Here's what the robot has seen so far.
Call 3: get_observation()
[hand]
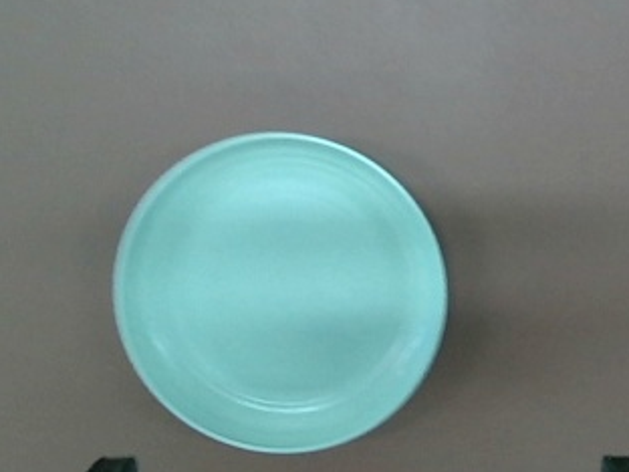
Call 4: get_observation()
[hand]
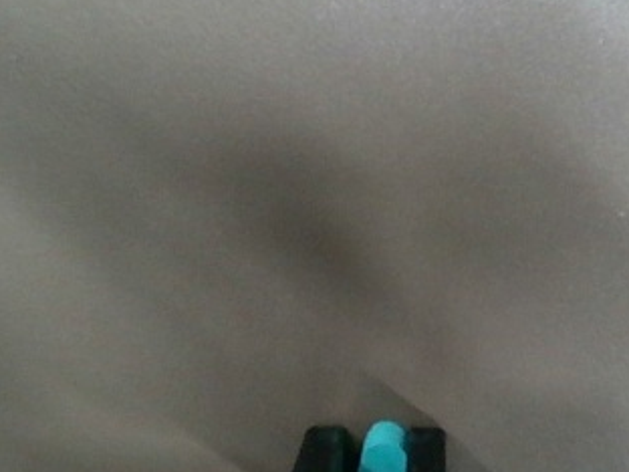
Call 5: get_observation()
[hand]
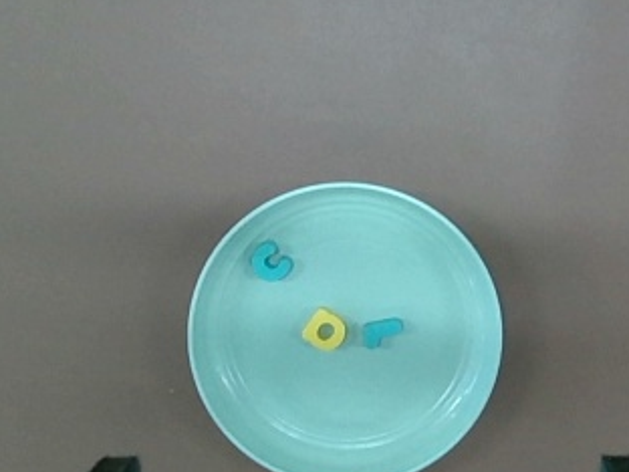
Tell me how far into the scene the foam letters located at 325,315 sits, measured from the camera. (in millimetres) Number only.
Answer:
517
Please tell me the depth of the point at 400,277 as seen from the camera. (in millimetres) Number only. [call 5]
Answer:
514
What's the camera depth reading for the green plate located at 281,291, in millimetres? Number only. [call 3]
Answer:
503
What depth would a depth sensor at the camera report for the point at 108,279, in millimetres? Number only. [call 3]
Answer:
520
